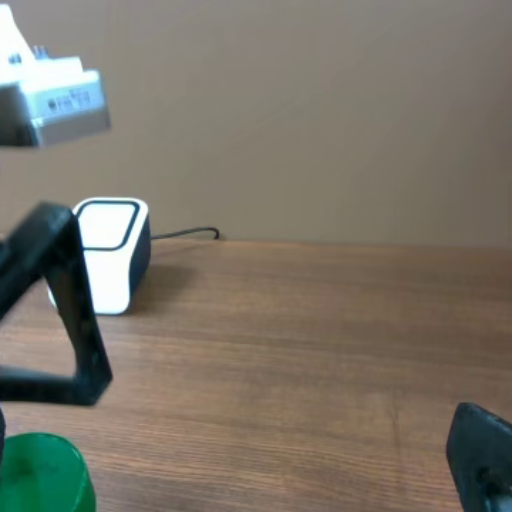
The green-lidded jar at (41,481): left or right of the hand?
left
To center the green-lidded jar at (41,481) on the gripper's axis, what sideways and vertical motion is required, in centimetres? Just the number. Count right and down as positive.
[-8.3, 10.6]
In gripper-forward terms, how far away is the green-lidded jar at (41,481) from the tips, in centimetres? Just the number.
7.2
